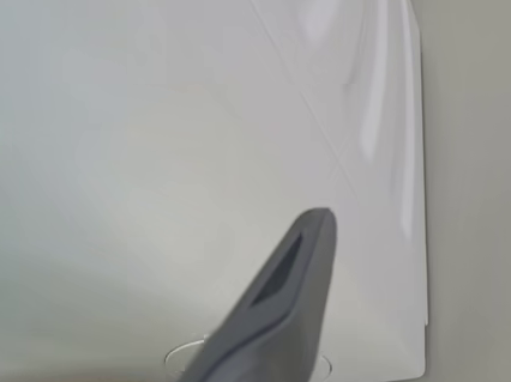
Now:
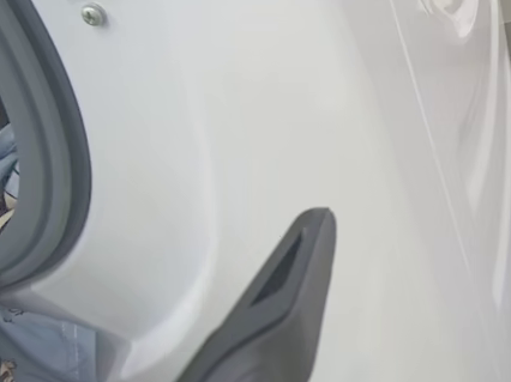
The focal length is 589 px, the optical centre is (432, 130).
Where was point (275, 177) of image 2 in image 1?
out of view
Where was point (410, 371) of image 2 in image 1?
[251, 228]
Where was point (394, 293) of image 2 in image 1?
[197, 136]
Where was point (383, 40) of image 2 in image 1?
out of view
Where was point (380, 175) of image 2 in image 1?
out of view
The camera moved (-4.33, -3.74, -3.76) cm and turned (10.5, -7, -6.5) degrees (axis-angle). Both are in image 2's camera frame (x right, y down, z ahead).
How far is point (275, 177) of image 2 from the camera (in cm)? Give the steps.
Match in image 1: out of view, so can't triangulate
Depth ≈ 22.1 cm
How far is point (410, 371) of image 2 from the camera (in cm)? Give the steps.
Match in image 1: (251, 228)
Lens distortion: small
Corrected for the turn = (251, 228) rotated by (-10.5, 7, 6.5) degrees = (305, 321)
Parallax in x = 305 - 410 = -105 px
Pixels from centre = 305 - 432 = -127 px
Depth = (focal length · move right - pixels from centre · move ahead) / parallax = (589 · (-4.33) - (-127) · (-3.76)) / (-105) = (-2550.37 - 477.52) / (-105) = -3027.89 / (-105) = 28.8 cm
